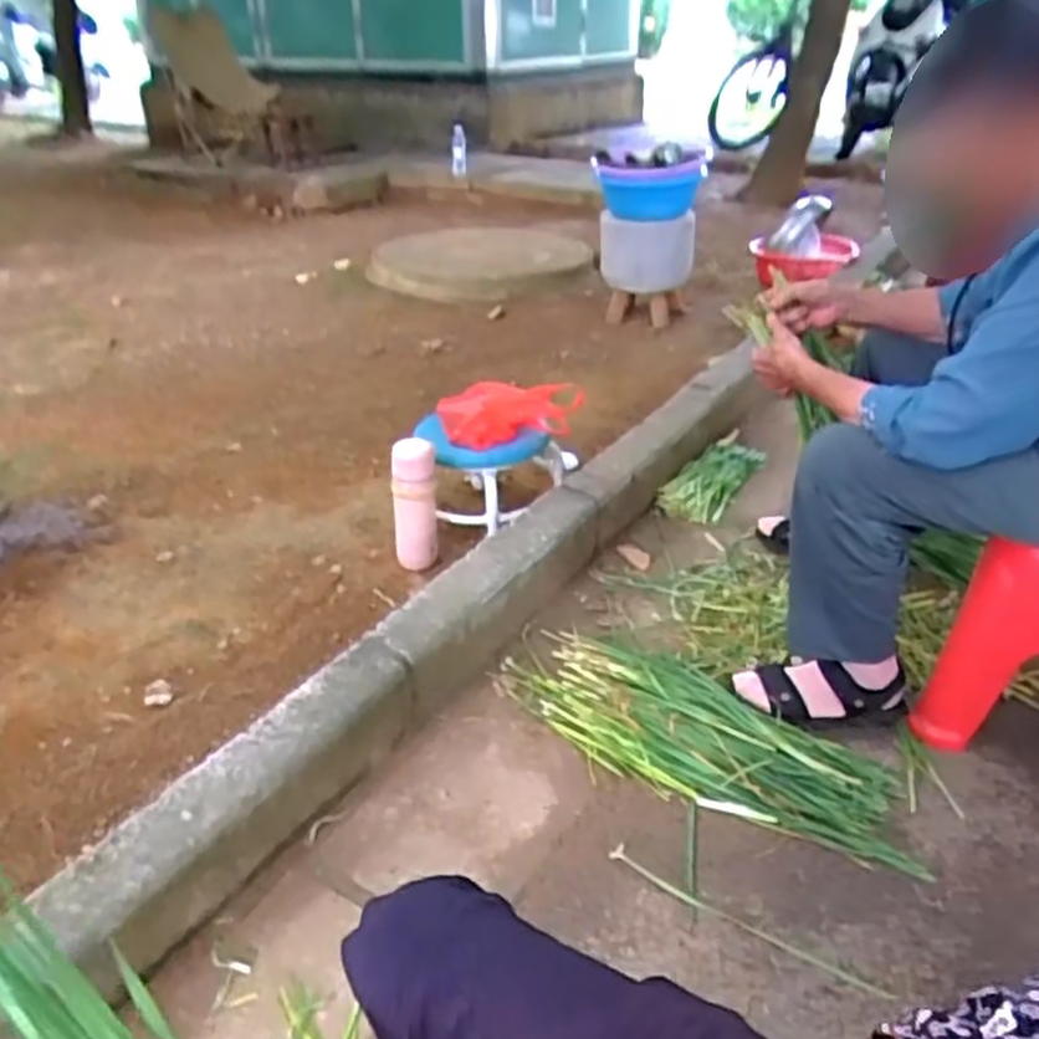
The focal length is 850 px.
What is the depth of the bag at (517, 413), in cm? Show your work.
Opposite edges: (441, 423), (584, 397)
Actual size ~ 26.7 cm
Size in pixels = sqrt((584 - 441)**2 + (423 - 397)**2) = 145 px
Distance = focal length * actual size / size in pixels = 850 * 26.7 / 145 = 156.5 cm
